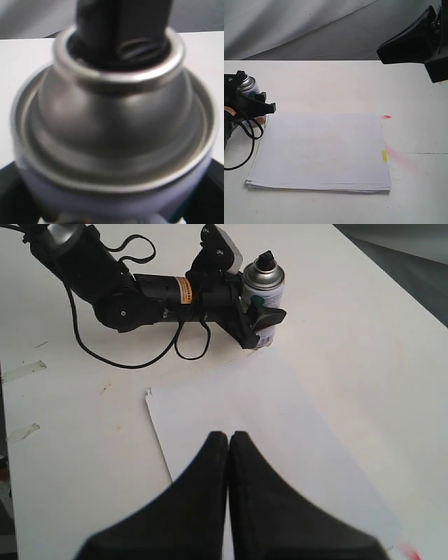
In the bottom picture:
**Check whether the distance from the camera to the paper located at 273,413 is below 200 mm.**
No.

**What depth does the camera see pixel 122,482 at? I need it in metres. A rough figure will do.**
0.44 m.

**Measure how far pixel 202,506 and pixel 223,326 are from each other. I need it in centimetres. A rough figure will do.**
I get 45 cm.

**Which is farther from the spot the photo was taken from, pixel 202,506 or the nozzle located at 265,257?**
The nozzle located at 265,257 is further away.

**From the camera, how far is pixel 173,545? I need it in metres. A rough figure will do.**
Around 0.05 m.

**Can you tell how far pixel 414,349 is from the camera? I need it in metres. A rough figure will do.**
I'd estimate 0.56 m.

